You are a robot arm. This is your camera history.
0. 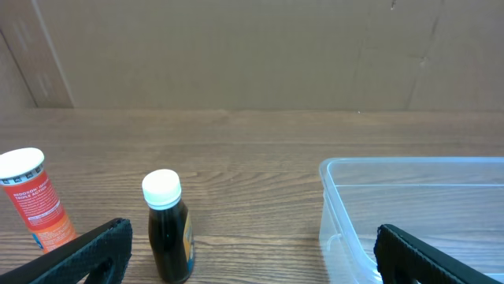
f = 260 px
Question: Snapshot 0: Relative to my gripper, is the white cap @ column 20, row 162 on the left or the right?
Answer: Left.

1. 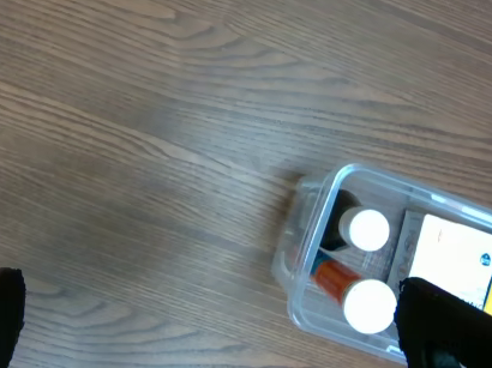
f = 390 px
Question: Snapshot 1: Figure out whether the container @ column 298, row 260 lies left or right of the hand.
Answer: Right.

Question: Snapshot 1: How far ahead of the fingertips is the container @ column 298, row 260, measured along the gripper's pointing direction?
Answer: Roughly 6.7 in.

